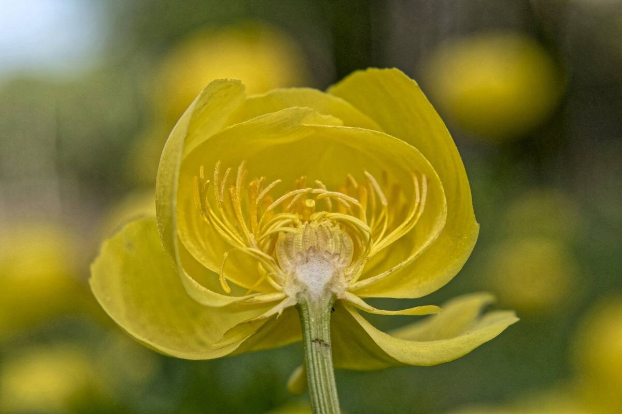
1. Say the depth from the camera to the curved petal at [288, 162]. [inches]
Roughly 4.9 in.
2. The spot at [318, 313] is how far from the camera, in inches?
Roughly 4.3 in.
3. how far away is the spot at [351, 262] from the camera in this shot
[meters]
Roughly 0.118 m.
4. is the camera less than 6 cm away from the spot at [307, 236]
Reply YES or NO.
NO.
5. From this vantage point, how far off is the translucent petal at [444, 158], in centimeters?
Roughly 11.5 cm.
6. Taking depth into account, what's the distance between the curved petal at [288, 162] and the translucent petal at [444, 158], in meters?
Roughly 0.019 m.
